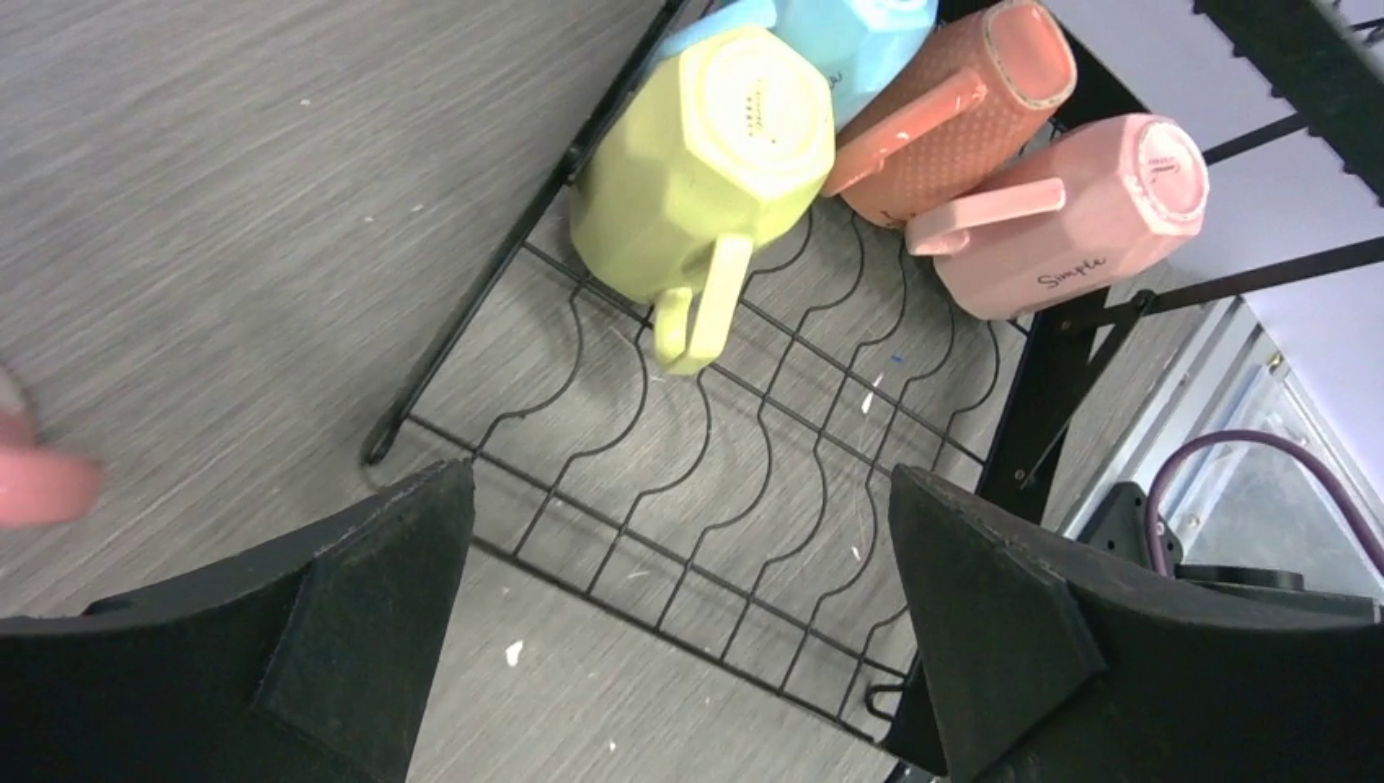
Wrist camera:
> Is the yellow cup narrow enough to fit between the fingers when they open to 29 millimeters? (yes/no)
No
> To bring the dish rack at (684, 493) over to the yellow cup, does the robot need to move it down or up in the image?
Up
